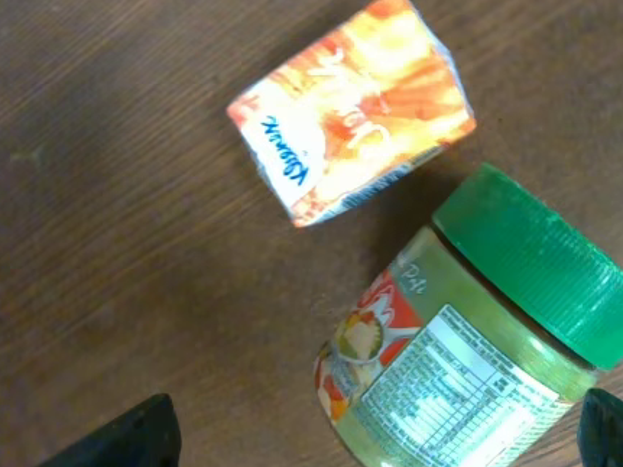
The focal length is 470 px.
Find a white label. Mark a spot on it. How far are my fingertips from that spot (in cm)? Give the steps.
Where the fingertips would meet: pixel (376, 418), depth ≈ 9.5 cm
White label: pixel (461, 408), depth ≈ 11.6 cm
Ahead = object depth - fingertip depth = 11.6 - 9.5 = 2.1 cm
Right of the fingertips ≈ 2.1 cm
Down from the fingertips ≈ 0.5 cm
Total distance = √(ahead² + right² + down²) = √(2.1² + 2.1² + 0.5²) = 3.0 cm
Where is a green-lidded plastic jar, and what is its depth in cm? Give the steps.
Pixel: (482, 336)
Edge pixels: (363, 462), (577, 233)
Size in pixels = √((577 - 363)² + (462 - 233)²) = 313 px
Actual size ≈ 8.0 cm
Depth = focal length · actual size / size in pixels = 470 · 8.0 / 313 = 12.0 cm
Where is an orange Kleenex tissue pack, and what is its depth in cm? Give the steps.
Pixel: (356, 112)
Edge pixels: (261, 175), (446, 50)
Size in pixels = √((446 - 261)² + (175 - 50)²) = 223 px
Actual size ≈ 7.9 cm
Depth = focal length · actual size / size in pixels = 470 · 7.9 / 223 = 16.7 cm
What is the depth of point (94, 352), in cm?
22.8
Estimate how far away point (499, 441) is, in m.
0.12
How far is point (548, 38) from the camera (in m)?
0.17
